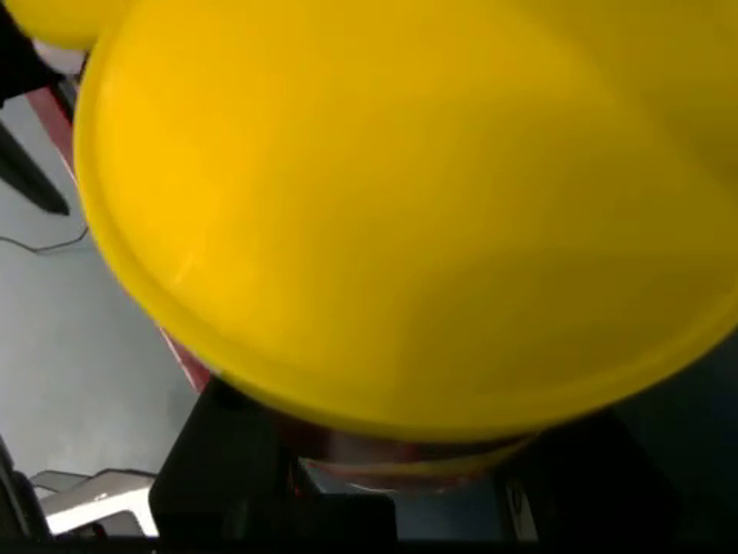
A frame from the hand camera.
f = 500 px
Query: Find the real distance, not the image one, between point (37, 300) and point (125, 371).
Result: 0.334 meters
Query: Which is more close to camera, point (683, 430) or point (125, 371)?
Result: Point (683, 430)
Query: Estimate the camera's range to point (93, 280).
Result: 1.279 meters
